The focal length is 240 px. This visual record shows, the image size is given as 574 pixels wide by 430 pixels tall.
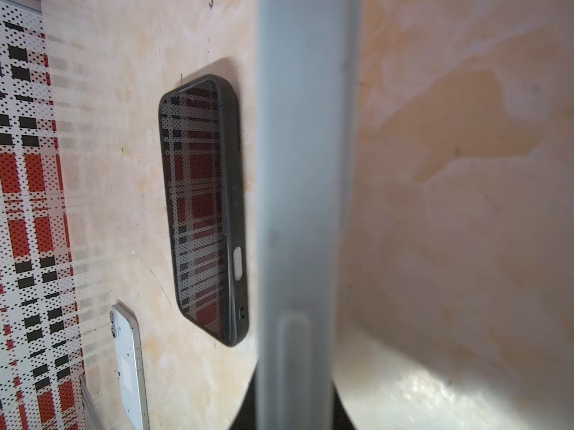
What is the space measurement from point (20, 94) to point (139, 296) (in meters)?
0.462

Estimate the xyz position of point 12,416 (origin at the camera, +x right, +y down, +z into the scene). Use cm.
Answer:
(-55.6, 38.2, 49.7)

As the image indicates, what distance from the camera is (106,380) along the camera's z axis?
413 mm

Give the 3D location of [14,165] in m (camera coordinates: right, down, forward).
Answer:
(-0.500, -0.086, 0.440)

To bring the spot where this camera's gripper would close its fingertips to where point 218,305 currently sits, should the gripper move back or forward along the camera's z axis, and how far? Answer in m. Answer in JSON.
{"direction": "forward", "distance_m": 0.058}

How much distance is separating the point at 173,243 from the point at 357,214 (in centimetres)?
13.9

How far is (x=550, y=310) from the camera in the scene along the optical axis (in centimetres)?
6.7

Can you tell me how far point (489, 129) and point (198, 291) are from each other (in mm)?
169

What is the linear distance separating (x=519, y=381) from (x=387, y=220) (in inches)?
2.27

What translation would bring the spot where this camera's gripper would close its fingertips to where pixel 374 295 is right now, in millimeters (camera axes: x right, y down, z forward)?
(36, -18, 2)

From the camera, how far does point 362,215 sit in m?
0.096

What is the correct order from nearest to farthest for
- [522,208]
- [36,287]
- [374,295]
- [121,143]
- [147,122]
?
[522,208]
[374,295]
[147,122]
[121,143]
[36,287]

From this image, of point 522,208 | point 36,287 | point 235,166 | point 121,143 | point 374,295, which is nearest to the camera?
point 522,208

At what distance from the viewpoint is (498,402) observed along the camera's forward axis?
7.7 centimetres

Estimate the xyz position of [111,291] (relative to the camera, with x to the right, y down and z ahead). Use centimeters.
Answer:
(-23.8, 9.8, 33.0)

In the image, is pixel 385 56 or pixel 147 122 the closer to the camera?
pixel 385 56

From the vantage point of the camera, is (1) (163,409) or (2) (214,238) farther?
(1) (163,409)

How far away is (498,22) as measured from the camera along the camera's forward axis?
0.214 ft

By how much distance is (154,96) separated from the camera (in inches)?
7.55

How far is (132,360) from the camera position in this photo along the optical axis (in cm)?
28.5

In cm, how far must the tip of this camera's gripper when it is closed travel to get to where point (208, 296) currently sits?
8.1

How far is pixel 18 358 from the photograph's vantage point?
0.488 meters

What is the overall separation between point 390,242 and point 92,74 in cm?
36.4

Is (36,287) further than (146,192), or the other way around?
(36,287)

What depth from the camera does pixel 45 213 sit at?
19.01 inches

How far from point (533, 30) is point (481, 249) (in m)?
0.056

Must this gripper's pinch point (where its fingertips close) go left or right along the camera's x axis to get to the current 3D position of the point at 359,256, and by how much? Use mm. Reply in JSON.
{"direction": "right", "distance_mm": 31}
